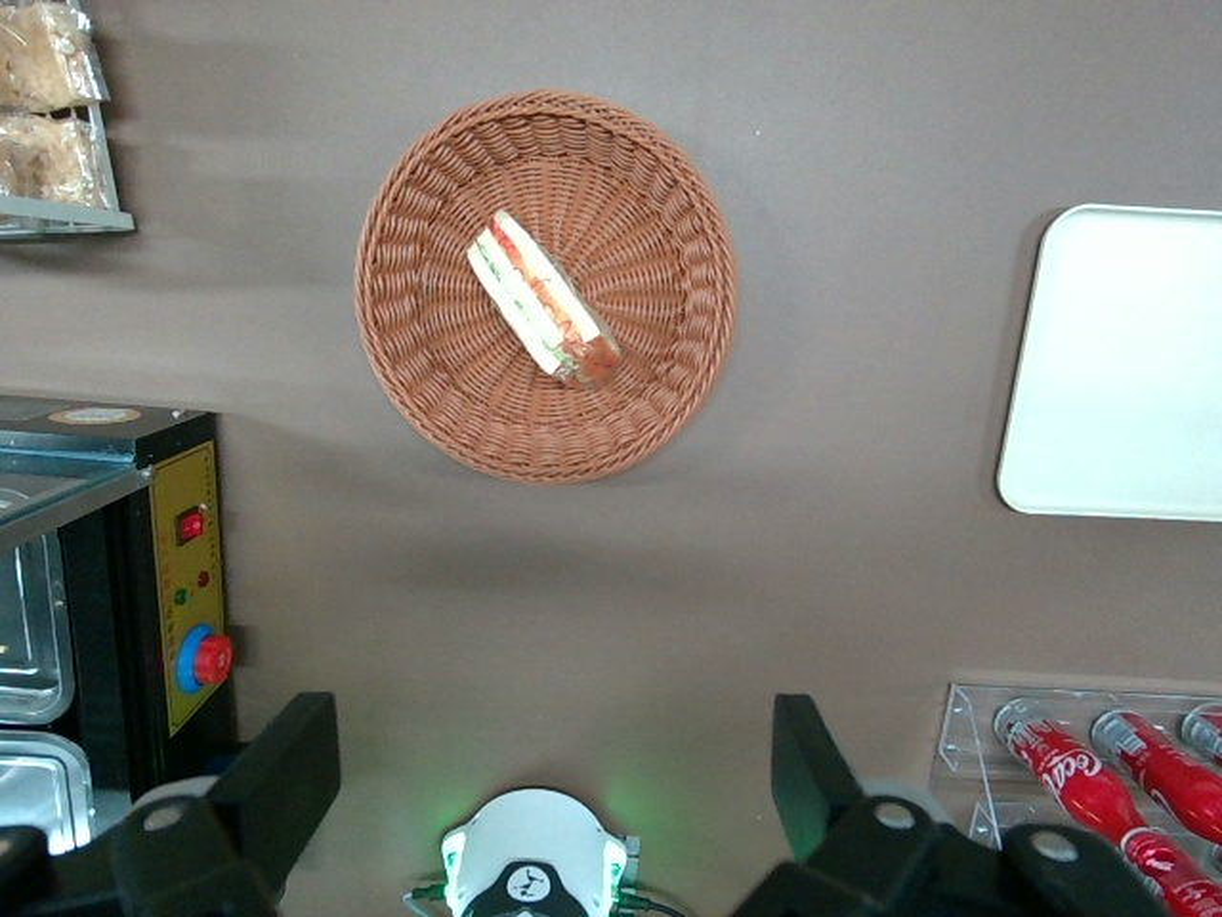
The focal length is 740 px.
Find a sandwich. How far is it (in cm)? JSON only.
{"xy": [543, 298], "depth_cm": 52.4}
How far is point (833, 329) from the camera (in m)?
0.633
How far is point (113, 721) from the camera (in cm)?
57.6
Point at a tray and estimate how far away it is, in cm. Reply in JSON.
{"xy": [1129, 365], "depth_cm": 64.0}
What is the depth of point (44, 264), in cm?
61.2
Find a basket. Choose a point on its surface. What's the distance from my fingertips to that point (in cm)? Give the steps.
Where the fingertips would meet: pixel (561, 705), depth ~ 16.3 cm
Basket: pixel (413, 365), depth ~ 60.6 cm
Ahead = object depth - fingertip depth = 60.6 - 16.3 = 44.3 cm
Right of the fingertips ~ -15.4 cm
Down from the fingertips ~ -13.6 cm
Straight-line distance = sqrt(ahead**2 + right**2 + down**2) = sqrt(44.3**2 + (-15.4)**2 + (-13.6)**2) = 48.8 cm
